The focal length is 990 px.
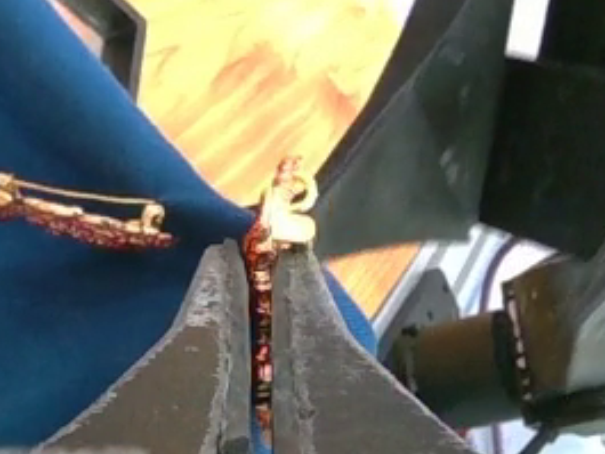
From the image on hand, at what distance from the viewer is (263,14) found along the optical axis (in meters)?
0.572

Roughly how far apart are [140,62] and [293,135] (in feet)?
0.519

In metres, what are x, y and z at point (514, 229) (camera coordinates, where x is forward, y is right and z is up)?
(0.270, 0.057, 0.000)

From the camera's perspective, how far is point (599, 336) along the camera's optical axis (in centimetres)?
17.8

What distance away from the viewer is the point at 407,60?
23.9 centimetres

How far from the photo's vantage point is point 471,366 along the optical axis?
0.547 meters

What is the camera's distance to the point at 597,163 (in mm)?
252

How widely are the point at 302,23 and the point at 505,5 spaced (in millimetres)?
367

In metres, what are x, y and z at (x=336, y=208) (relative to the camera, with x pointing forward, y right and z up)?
(0.225, 0.008, 0.005)

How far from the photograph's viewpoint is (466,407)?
0.551m

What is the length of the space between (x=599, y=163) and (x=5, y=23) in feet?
0.491

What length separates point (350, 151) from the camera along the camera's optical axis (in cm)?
22.6

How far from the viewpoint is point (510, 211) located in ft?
0.884

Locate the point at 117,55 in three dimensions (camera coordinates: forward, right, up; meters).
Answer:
(0.417, -0.079, 0.074)

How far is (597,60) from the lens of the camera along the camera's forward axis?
26.3 cm
